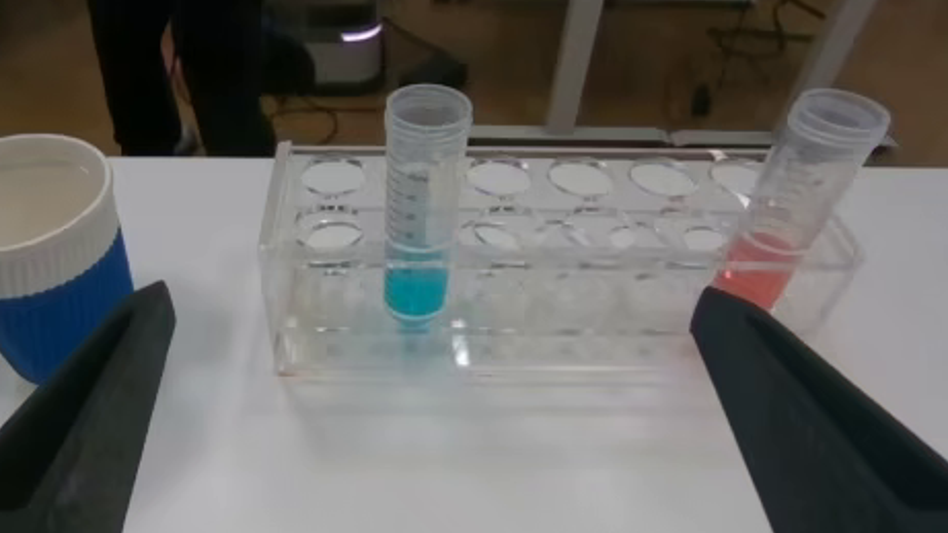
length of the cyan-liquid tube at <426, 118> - 99 mm
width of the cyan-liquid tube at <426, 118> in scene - 26 mm
